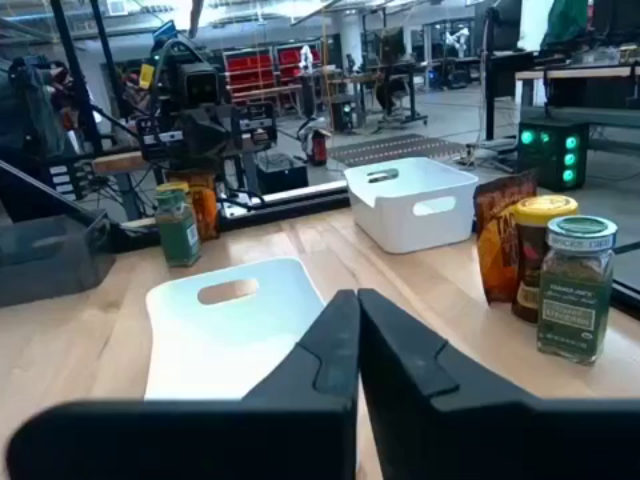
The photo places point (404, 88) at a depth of 5.2 metres.
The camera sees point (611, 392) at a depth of 0.3 metres.
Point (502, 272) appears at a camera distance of 0.4 metres.
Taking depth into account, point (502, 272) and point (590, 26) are 3.9 metres apart.
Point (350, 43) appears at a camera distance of 4.9 metres.
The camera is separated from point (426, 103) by 5.4 metres.
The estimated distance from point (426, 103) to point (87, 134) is 4.4 metres.
